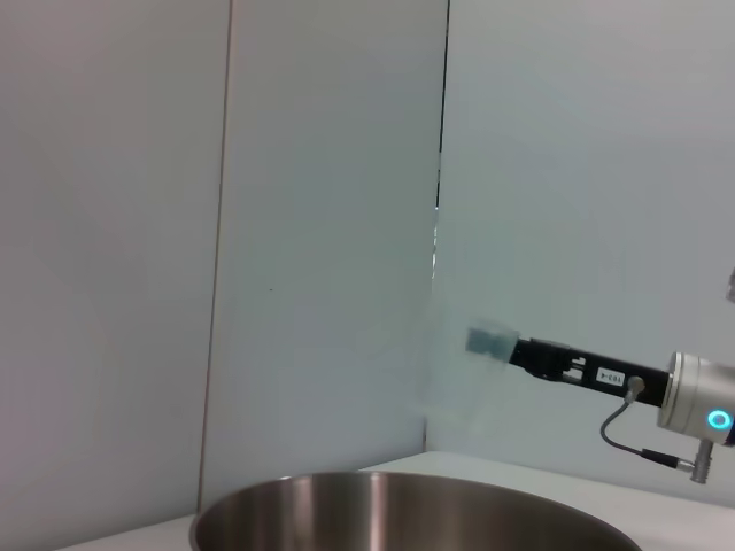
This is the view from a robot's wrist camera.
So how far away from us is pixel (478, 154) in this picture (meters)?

0.924 m

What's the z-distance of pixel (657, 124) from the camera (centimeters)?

79.9 cm

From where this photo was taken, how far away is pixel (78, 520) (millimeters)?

552 mm

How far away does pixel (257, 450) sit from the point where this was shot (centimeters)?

70.4 cm

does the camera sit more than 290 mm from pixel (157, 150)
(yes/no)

Yes

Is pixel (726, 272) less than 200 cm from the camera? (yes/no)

Yes

